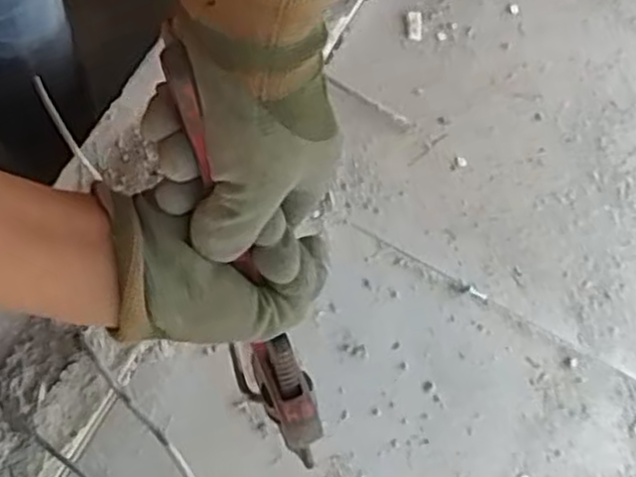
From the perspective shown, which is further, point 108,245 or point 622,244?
point 622,244

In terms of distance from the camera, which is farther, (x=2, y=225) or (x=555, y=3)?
(x=555, y=3)

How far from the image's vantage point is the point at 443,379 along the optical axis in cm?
63.0

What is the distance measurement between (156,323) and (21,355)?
9.34 inches

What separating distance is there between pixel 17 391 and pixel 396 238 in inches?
13.14

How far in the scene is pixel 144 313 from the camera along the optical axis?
0.358m

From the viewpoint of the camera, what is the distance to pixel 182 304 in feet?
1.205

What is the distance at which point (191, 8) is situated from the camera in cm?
30.4

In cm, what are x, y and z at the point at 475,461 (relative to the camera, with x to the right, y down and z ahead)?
(11.0, 16.8, 61.4)

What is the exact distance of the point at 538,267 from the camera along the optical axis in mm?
686

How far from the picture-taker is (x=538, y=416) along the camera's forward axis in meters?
0.639

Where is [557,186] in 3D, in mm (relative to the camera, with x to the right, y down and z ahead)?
(193, -44, 721)

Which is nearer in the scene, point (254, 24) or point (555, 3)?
point (254, 24)

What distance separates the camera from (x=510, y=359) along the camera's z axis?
65.2cm

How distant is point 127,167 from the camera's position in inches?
24.72

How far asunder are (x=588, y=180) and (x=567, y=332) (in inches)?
5.58

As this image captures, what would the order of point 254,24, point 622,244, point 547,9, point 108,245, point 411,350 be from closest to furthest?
1. point 254,24
2. point 108,245
3. point 411,350
4. point 622,244
5. point 547,9

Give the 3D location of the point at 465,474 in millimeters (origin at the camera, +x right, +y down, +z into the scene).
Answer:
(103, 177, 608)

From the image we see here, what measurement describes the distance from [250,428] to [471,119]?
34.1cm

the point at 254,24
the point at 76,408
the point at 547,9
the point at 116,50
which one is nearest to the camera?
the point at 254,24

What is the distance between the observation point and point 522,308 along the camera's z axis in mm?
670

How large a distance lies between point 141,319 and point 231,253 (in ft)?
0.189

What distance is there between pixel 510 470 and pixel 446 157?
26.1 cm
